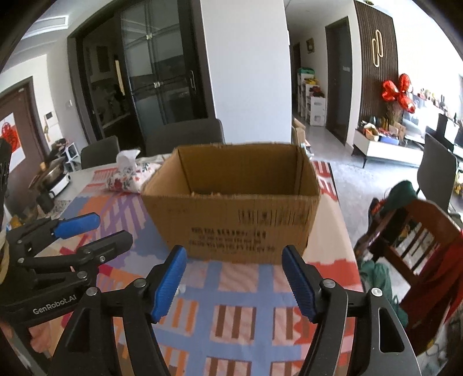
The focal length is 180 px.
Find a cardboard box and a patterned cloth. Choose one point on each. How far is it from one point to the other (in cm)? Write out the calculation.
Cardboard box: at (229, 202), depth ≈ 19.9 cm
Patterned cloth: at (237, 320), depth ≈ 21.5 cm
Difference in the image plane ≈ 17.2 cm
Depth difference = 21.5 - 19.9 = 1.6 cm
Distance = sqrt(difference in the image plane^2 + depth difference^2) = sqrt(17.2^2 + 1.6^2) = 17.3 cm
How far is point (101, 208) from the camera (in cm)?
45.9
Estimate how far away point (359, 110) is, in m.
1.676
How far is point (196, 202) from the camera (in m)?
0.205
